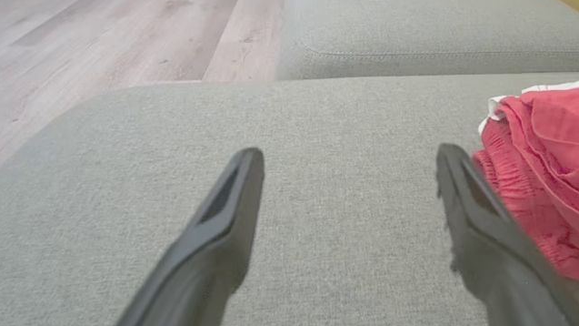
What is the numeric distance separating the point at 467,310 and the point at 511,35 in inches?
21.66

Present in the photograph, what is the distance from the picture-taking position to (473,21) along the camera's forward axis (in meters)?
0.666

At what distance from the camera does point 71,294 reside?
268mm

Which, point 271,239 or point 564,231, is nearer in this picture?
point 564,231

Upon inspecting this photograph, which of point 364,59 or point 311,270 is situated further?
point 364,59

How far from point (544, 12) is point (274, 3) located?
1.480m

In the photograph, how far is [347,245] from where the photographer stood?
10.67 inches

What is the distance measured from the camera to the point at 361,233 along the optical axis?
0.908ft

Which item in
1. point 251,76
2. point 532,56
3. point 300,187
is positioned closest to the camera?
point 300,187

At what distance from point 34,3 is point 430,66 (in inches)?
81.07

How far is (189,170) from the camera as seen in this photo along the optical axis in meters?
0.350

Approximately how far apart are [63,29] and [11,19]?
1.010 ft

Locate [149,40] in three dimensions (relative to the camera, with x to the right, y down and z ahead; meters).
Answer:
(-0.502, -0.446, 1.648)

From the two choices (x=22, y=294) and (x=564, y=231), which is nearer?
(x=564, y=231)

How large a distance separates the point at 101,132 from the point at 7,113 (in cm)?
99.7

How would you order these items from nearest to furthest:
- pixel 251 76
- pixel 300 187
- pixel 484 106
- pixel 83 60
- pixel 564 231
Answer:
pixel 564 231
pixel 300 187
pixel 484 106
pixel 251 76
pixel 83 60

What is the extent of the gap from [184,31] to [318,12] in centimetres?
109.0

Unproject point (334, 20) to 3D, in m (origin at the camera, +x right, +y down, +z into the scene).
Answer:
(0.072, -0.229, 0.697)

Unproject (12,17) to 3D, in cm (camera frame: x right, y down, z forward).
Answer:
(-114.2, -60.3, 191.7)

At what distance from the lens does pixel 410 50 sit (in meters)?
0.631

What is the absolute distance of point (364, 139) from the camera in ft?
1.181

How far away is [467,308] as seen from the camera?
0.230m

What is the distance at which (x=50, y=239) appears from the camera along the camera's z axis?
0.307m
